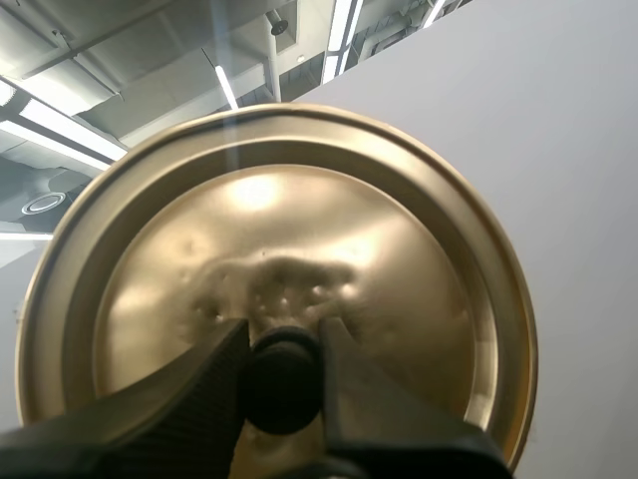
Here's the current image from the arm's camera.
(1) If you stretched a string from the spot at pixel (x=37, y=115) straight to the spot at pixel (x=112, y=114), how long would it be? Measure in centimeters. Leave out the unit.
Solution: 208.0
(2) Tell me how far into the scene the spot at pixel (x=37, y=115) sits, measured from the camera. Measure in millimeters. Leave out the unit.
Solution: 1151
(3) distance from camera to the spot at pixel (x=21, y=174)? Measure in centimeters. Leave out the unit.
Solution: 247.3
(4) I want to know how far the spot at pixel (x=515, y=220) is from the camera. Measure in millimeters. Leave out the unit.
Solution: 426
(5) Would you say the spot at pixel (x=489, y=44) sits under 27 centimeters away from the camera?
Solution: no
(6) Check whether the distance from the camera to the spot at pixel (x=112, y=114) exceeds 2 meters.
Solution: yes
